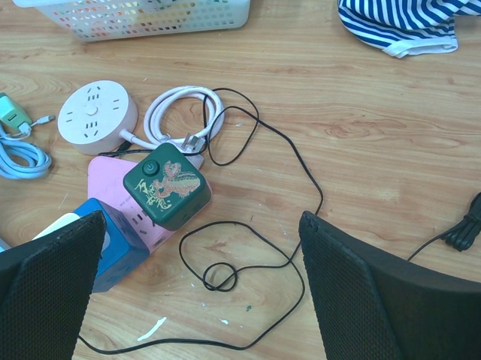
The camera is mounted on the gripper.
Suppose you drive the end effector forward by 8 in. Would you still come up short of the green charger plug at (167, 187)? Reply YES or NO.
NO.

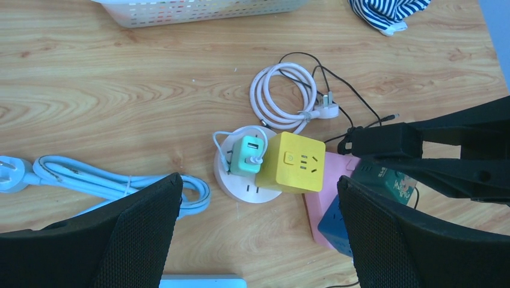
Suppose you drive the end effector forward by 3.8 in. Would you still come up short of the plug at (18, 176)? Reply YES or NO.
NO.

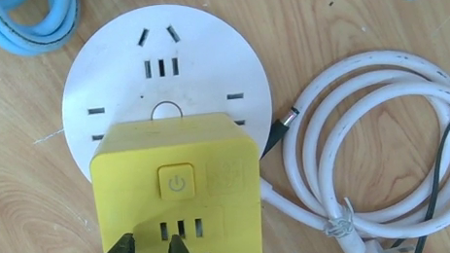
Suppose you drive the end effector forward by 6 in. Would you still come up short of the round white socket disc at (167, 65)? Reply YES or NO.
NO.

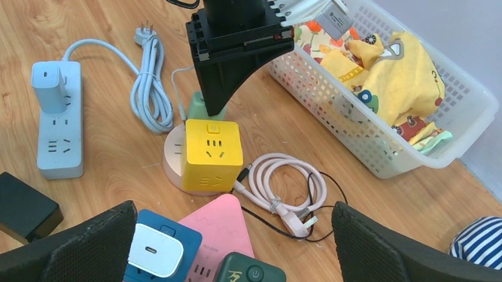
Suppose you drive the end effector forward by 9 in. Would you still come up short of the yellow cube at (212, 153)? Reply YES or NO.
NO.

